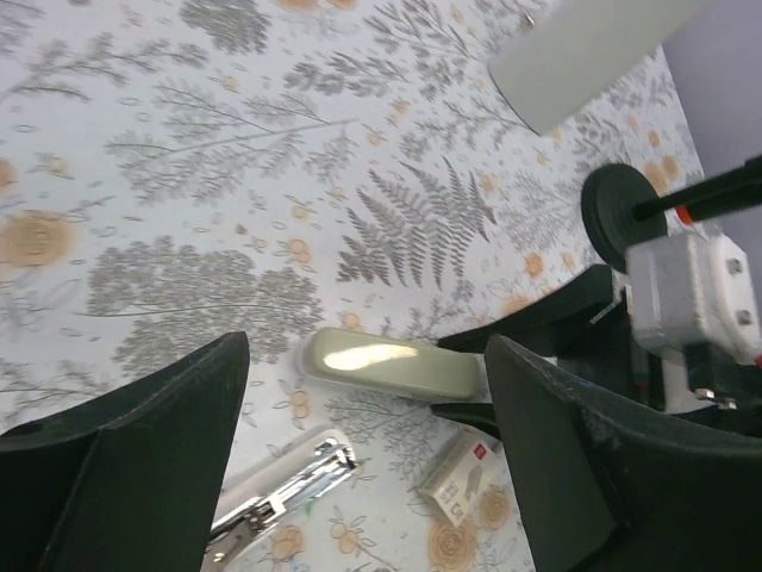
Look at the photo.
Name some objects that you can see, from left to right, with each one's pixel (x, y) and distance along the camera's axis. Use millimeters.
silver utility knife: [333, 462], 271 mm
small white box: [456, 485], 301 mm
white cylinder: [547, 74], 392 mm
black round stand: [611, 193], 447 mm

